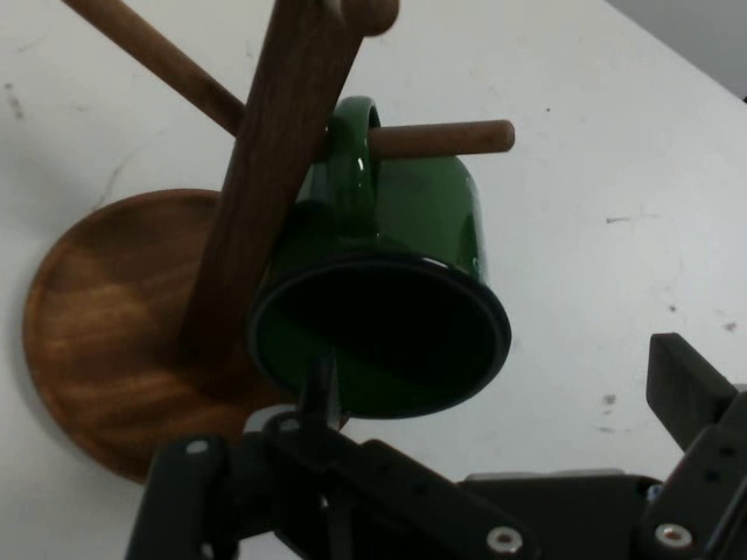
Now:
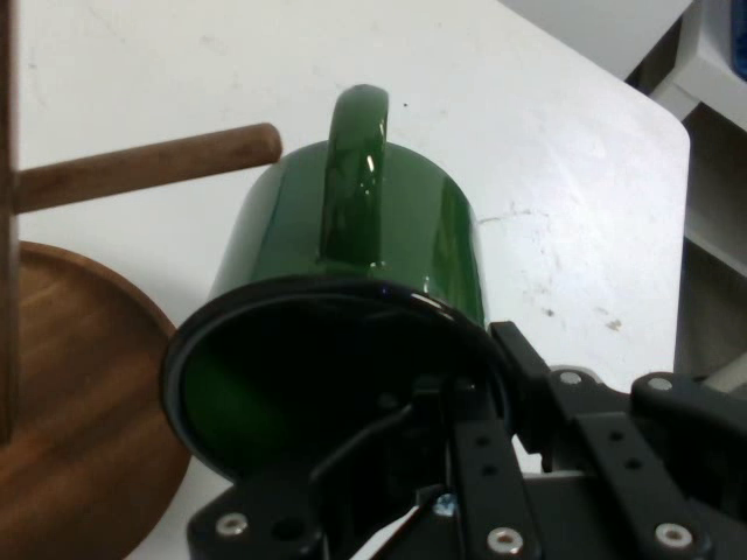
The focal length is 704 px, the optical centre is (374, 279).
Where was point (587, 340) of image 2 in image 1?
[706, 337]
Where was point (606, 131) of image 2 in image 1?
[733, 147]
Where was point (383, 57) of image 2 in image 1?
[529, 66]
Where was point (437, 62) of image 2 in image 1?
[577, 73]
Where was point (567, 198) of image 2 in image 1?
[693, 207]
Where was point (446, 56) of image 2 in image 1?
[586, 68]
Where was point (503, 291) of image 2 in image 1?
[630, 284]
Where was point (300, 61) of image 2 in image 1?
[458, 66]
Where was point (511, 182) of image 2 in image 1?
[641, 188]
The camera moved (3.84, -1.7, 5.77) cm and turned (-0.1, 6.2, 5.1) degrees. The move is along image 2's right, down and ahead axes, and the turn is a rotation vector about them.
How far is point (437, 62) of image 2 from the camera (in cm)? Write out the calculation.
In image 1: (577, 73)
Lens distortion: small
Corrected for the turn = (577, 73) rotated by (0.1, -6.2, -5.1) degrees = (478, 63)
Parallax in x = 478 - 437 = 41 px
Pixels from centre = 478 - 374 = 104 px
Depth = (focal length * move right - pixels from centre * move ahead) / parallax = (704 * 3.84 - 104 * 5.77) / 41 = (2703.36 - 600.08) / 41 = 2103.28 / 41 = 51.3 cm
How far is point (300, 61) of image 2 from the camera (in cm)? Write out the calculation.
In image 1: (458, 66)
Lens distortion: small
Corrected for the turn = (458, 66) rotated by (0.1, -6.2, -5.1) degrees = (362, 63)
Parallax in x = 362 - 300 = 62 px
Pixels from centre = 362 - 374 = -12 px
Depth = (focal length * move right - pixels from centre * move ahead) / parallax = (704 * 3.84 - (-12) * 5.77) / 62 = (2703.36 - (-69.24)) / 62 = 2772.6 / 62 = 44.7 cm
